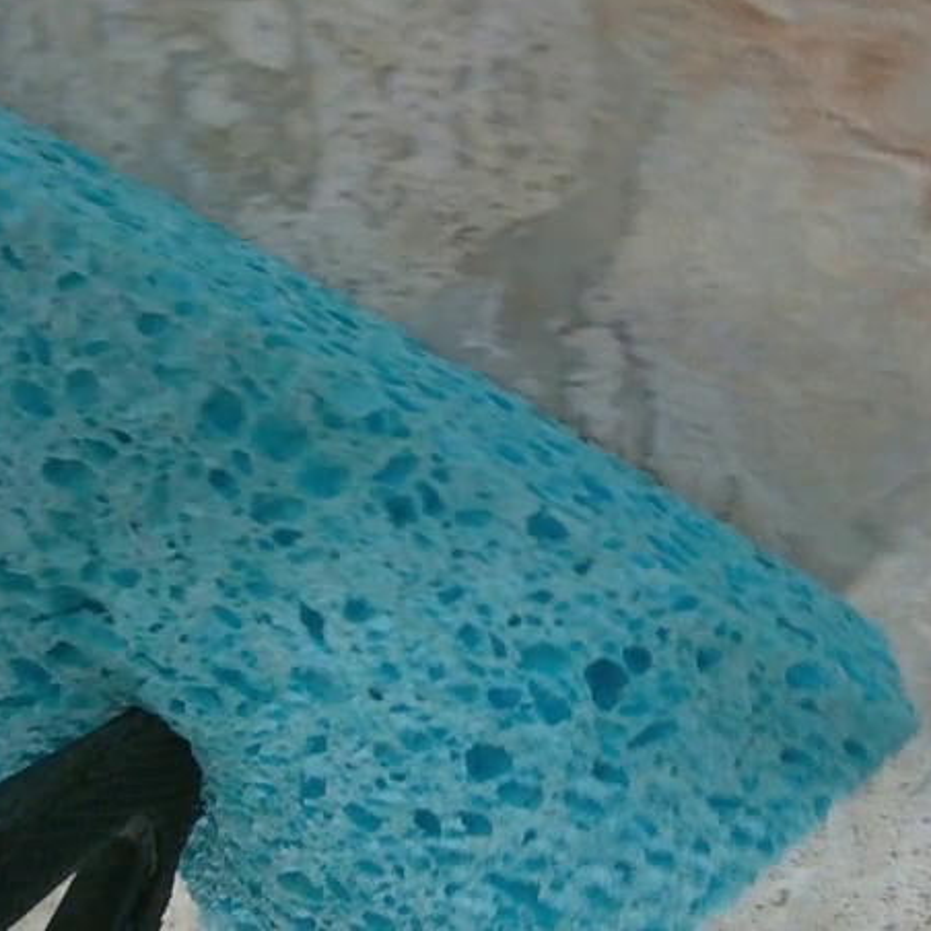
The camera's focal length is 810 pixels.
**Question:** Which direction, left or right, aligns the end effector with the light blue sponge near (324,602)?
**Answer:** left

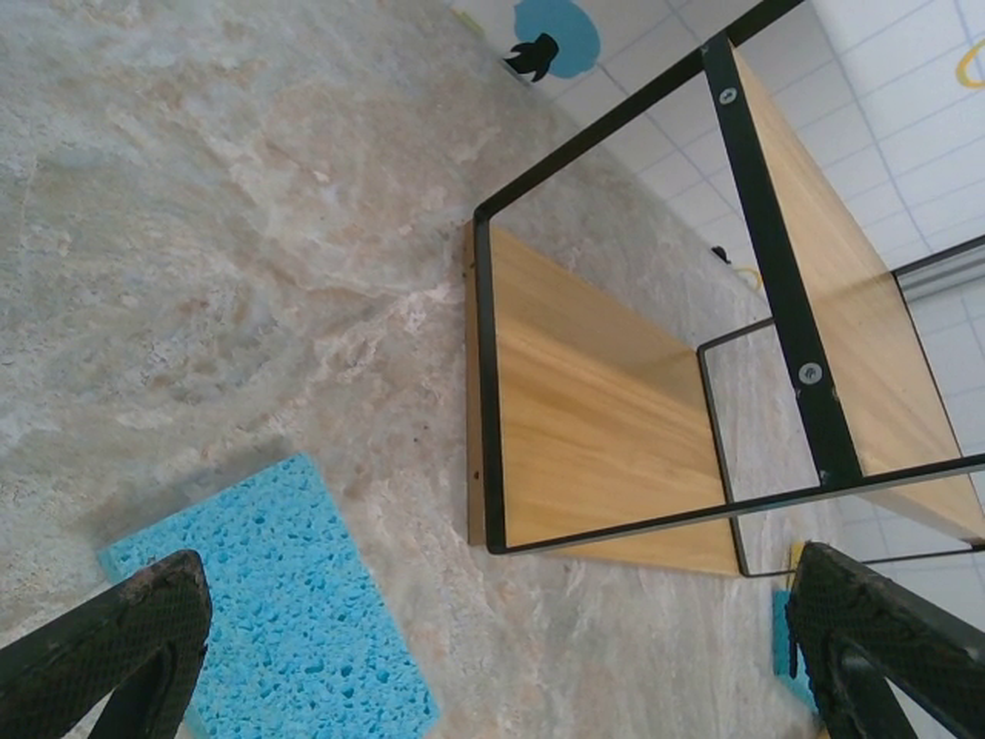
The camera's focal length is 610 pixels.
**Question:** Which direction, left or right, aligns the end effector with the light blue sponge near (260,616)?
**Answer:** left

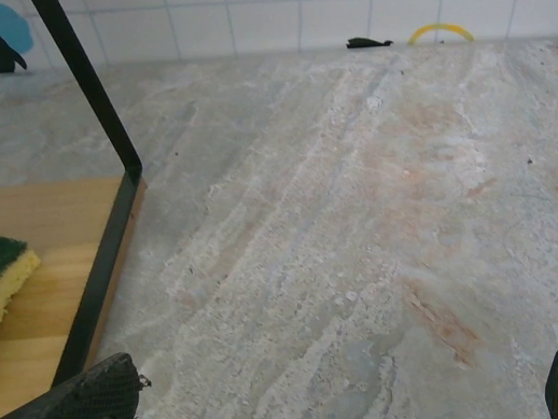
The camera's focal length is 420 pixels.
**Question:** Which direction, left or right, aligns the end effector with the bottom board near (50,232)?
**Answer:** left

